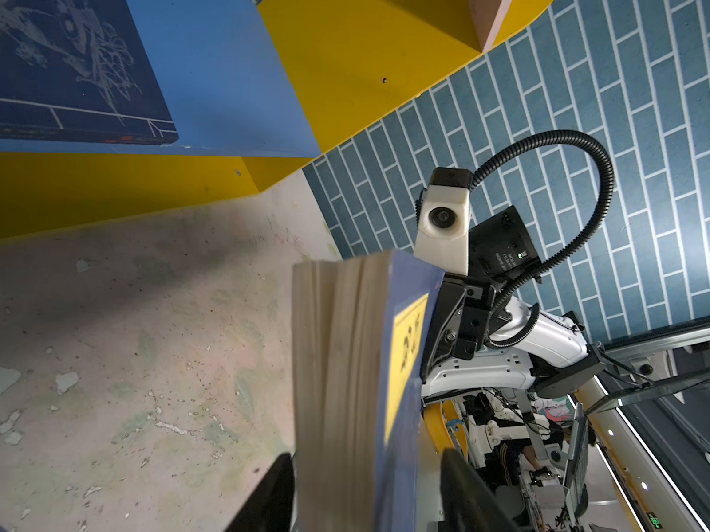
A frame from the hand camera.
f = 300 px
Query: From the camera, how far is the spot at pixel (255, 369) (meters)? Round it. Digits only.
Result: 0.40
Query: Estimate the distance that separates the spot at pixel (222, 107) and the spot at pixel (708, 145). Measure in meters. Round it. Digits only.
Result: 0.85
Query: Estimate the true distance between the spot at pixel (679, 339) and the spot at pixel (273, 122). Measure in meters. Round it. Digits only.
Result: 0.94
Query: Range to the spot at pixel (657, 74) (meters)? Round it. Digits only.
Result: 0.57
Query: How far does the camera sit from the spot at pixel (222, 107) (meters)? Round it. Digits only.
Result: 0.30
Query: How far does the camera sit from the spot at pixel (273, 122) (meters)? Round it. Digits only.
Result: 0.38
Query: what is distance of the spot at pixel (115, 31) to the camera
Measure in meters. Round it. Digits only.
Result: 0.18
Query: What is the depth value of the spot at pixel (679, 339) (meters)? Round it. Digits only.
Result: 0.65
